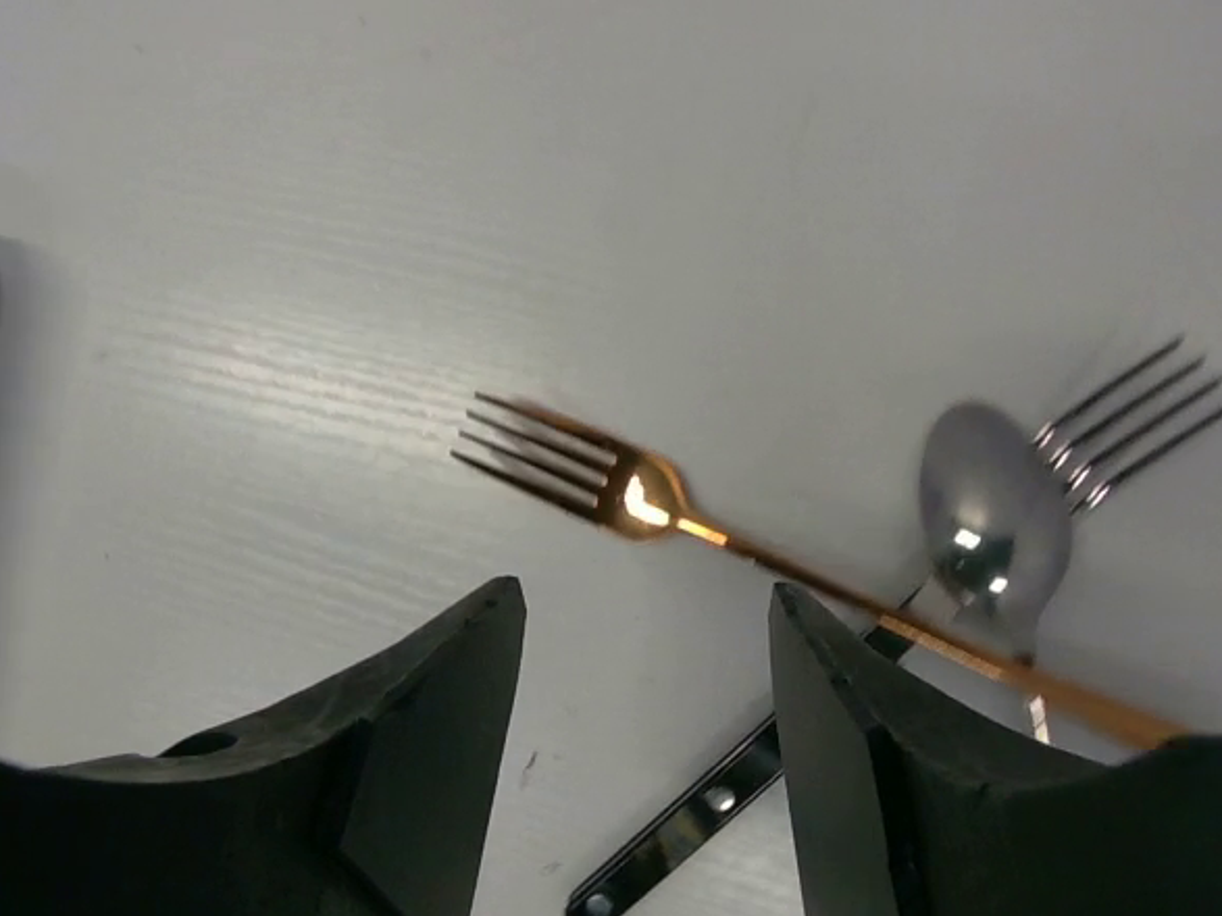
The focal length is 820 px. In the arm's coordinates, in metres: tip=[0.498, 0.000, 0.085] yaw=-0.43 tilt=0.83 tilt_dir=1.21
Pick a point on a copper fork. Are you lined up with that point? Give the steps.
Copper fork: pixel (615, 492)
Going straight down, the gripper lands at: (674, 552)
Gap right in the image ≈ -0.016 m
Gap up in the image ≈ 0.016 m
Image right, in the arm's axes = (cos(yaw), sin(yaw)) = (cos(-0.43), sin(-0.43)) = (0.909, -0.417)
Image up, in the arm's axes = (-sin(yaw), cos(yaw)) = (0.417, 0.909)
Move = gap right · image right + gap up · image up = -0.016 · (0.909, -0.417) + 0.016 · (0.417, 0.909) = (-0.008, 0.021) m
Target = tip + move = (0.498, 0.000) + (-0.008, 0.021) = (0.490, 0.021) m
Distance to move = √((-0.008)² + 0.021²) = 0.022 m
Lined up (within 0.02 m)? 0.022 ≥ 0.02, so no
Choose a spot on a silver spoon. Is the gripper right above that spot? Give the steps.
Silver spoon: pixel (996, 521)
Going straight down, the gripper lands at: (674, 552)
Gap right in the image ≈ 0.083 m
Gap up in the image ≈ 0.009 m
Image right, in the arm's axes = (cos(yaw), sin(yaw)) = (cos(-0.43), sin(-0.43)) = (0.909, -0.417)
Image up, in the arm's axes = (-sin(yaw), cos(yaw)) = (0.417, 0.909)
Move = gap right · image right + gap up · image up = 0.083 · (0.909, -0.417) + 0.009 · (0.417, 0.909) = (0.079, -0.026) m
Target = tip + move = (0.498, 0.000) + (0.079, -0.026) = (0.577, -0.026) m
Distance to move = √(0.079² + (-0.026)²) = 0.083 m
Lined up (within 0.02 m)? 0.083 ≥ 0.02, so no
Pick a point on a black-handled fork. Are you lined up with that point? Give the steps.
Black-handled fork: pixel (698, 823)
Going straight down, the gripper lands at: (674, 552)
Gap right in the image ≈ 0.007 m
Gap up in the image ≈ -0.073 m
Image right, in the arm's axes = (cos(yaw), sin(yaw)) = (cos(-0.43), sin(-0.43)) = (0.909, -0.417)
Image up, in the arm's axes = (-sin(yaw), cos(yaw)) = (0.417, 0.909)
Move = gap right · image right + gap up · image up = 0.007 · (0.909, -0.417) + (-0.073) · (0.417, 0.909) = (-0.024, -0.069) m
Target = tip + move = (0.498, 0.000) + (-0.024, -0.069) = (0.474, -0.069) m
Distance to move = √((-0.024)² + (-0.069)²) = 0.073 m
Lined up (within 0.02 m)? 0.073 ≥ 0.02, so no
